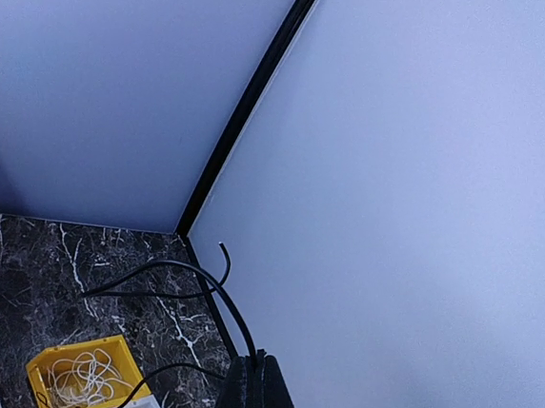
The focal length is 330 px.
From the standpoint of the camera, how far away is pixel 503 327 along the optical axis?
12.77 inches

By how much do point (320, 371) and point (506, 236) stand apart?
1.253ft

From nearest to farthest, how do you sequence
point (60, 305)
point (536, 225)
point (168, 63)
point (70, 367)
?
point (536, 225) → point (70, 367) → point (60, 305) → point (168, 63)

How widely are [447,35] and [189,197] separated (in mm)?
768

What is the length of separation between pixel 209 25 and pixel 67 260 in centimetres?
61.7

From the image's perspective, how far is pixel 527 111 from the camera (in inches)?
13.08

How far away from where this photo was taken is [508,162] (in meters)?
0.35

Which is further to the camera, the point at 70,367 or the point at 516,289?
the point at 70,367

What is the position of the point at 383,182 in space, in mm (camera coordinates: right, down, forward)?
(177, -35, 501)

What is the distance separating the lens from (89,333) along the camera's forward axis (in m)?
0.53

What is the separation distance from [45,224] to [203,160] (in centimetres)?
45.3

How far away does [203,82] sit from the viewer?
723 millimetres

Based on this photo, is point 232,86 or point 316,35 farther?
point 232,86

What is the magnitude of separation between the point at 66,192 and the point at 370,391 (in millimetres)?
802

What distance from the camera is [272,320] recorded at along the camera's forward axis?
25.25 inches

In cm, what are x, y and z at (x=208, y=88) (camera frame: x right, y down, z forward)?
(-15.2, -27.7, 73.9)

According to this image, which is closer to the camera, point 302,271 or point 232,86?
point 302,271

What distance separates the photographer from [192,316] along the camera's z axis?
0.71m

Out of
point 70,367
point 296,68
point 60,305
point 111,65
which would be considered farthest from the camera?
point 296,68

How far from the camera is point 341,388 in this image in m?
0.49

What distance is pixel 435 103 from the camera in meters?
0.44

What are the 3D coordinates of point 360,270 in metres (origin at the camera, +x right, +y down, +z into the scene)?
(0.143, 0.107, 0.509)

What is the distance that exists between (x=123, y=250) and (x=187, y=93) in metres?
0.42
